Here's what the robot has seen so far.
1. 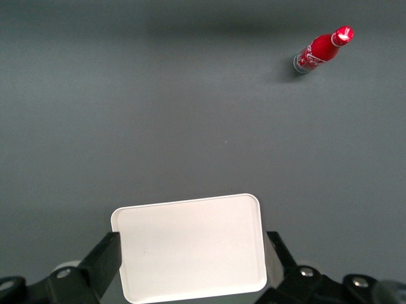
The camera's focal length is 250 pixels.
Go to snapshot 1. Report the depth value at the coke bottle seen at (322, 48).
about 464 mm
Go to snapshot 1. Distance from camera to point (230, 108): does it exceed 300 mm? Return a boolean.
true
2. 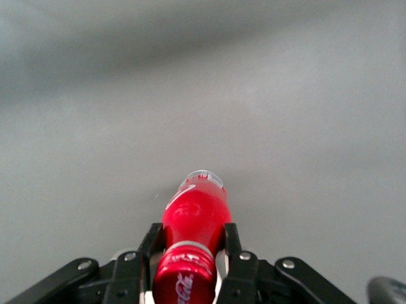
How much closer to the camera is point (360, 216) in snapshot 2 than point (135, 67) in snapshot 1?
84 mm
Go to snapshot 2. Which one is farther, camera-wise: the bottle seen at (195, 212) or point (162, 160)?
point (162, 160)
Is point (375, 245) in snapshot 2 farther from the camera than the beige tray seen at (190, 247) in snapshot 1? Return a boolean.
false
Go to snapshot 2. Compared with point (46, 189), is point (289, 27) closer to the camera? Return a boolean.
true
